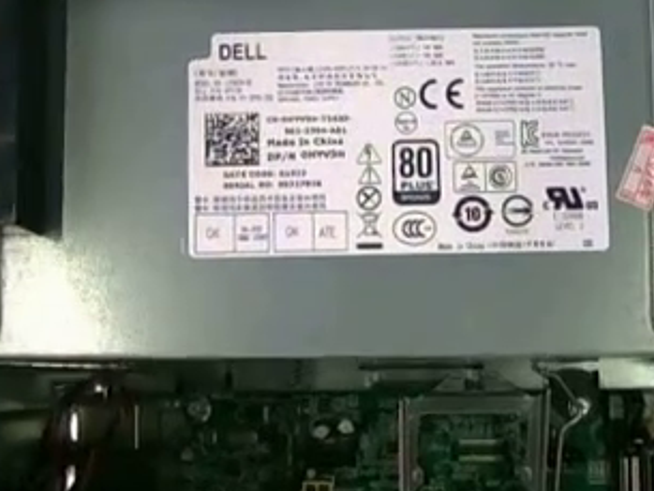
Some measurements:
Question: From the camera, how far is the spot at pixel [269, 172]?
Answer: 0.160 meters

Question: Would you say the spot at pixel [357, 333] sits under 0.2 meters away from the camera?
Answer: Yes

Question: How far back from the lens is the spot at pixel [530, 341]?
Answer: 0.154 meters

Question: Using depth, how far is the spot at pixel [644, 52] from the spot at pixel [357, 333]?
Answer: 0.076 meters

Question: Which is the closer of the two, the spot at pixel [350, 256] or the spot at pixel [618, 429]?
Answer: The spot at pixel [350, 256]

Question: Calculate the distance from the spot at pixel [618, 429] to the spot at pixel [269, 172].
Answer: 0.186 meters

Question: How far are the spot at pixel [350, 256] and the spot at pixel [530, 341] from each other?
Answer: 0.037 meters

